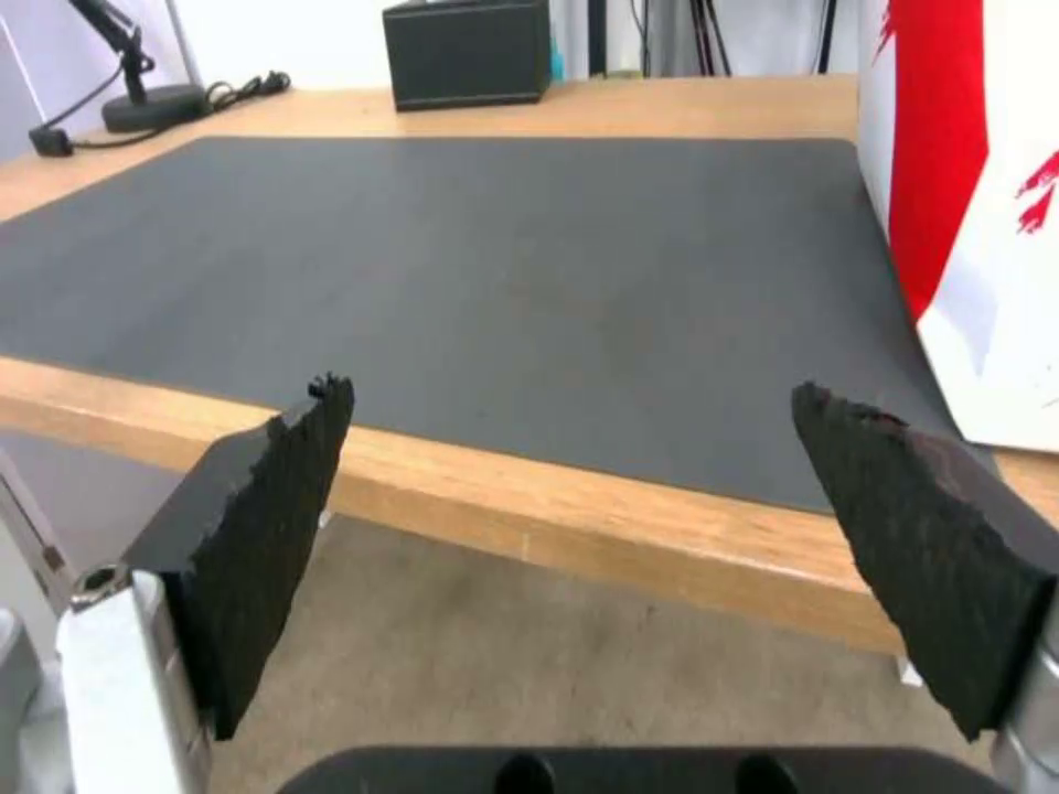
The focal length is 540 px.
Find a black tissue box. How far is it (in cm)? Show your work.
Location: (461, 53)
Endpoints: (388, 56), (549, 46)
Apparent size = √((549 - 388)² + (56 - 46)²) = 161 px
Physical size ≈ 21.1 cm
Depth = focal length · physical size / apparent size = 540 · 21.1 / 161 = 70.8 cm
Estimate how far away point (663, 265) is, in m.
0.396
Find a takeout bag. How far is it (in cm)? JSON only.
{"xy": [958, 257], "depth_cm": 22.6}
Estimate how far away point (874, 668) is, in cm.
102.9
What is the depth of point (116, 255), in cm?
48.8
